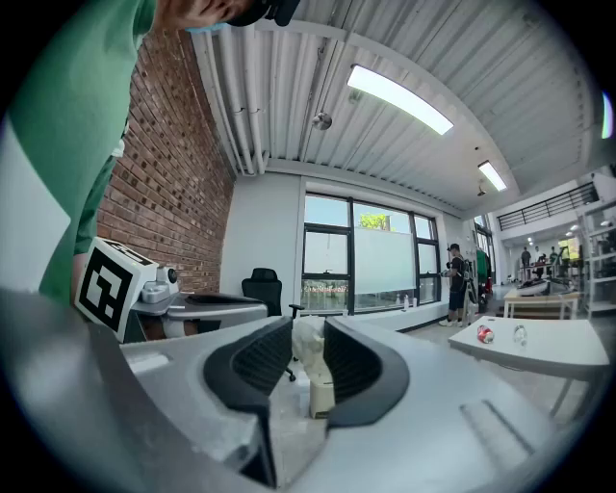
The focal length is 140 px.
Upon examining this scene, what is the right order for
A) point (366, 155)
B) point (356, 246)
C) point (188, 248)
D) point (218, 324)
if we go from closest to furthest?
point (218, 324) → point (188, 248) → point (366, 155) → point (356, 246)

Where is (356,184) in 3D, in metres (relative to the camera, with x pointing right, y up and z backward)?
(0.825, 1.119, -2.386)

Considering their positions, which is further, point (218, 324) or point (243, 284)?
point (243, 284)

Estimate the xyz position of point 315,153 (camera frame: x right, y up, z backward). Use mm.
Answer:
(78, 1462, -2021)

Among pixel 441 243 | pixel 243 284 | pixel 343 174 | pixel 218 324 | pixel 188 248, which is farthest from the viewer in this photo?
pixel 441 243

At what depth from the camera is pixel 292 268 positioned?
200.5 centimetres

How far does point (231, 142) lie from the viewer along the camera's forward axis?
1.330 m

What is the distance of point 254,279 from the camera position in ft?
5.374

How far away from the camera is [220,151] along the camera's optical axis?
1349 mm

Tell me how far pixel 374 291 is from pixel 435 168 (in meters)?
2.501

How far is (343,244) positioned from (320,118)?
190.4cm

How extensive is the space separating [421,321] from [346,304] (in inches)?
64.86

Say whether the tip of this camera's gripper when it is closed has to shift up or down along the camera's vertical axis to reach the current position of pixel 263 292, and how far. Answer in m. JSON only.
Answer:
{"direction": "down", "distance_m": 0.492}

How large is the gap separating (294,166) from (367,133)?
1188 mm

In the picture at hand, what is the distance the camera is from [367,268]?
8.346 ft

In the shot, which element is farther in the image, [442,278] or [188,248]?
[442,278]

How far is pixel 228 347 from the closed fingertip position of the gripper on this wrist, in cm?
5.9

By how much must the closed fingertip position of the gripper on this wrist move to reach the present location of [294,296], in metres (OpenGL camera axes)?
(-0.218, -0.628, -1.839)

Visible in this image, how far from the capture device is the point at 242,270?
1.862 metres

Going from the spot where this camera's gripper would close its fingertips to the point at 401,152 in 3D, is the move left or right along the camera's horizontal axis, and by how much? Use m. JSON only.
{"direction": "right", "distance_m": 1.396}

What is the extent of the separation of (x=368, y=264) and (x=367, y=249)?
0.889 ft

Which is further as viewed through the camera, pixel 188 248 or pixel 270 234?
pixel 270 234

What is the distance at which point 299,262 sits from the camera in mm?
2035

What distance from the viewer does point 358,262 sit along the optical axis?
99.39 inches

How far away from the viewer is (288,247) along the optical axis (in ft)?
6.685

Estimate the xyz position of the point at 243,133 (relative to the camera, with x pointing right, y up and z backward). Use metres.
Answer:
(-0.728, 1.254, -1.265)

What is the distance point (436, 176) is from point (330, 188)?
2079 millimetres
